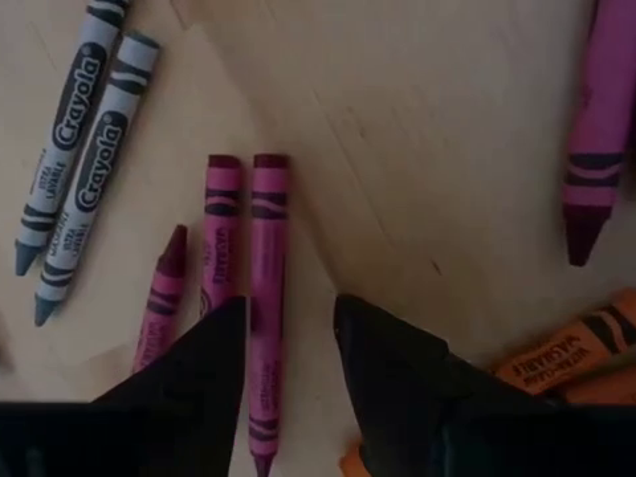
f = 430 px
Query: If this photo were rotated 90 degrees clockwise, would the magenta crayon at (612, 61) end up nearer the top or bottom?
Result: bottom
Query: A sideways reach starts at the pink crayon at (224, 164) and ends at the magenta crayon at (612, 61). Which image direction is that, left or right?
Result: right
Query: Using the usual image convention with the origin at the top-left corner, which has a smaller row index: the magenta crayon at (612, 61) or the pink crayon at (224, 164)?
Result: the magenta crayon
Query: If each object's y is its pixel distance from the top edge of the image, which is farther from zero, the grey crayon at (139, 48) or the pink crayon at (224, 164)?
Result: the pink crayon
